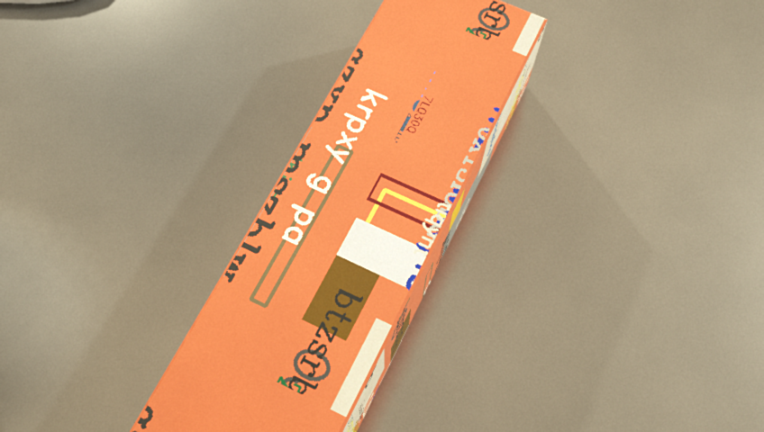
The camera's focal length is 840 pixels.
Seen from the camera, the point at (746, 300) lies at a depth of 25.7 cm.
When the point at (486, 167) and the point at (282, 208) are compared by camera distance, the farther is the point at (486, 167).
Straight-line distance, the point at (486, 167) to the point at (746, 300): 9.0 cm.
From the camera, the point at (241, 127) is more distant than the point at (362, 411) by 4.7 cm.
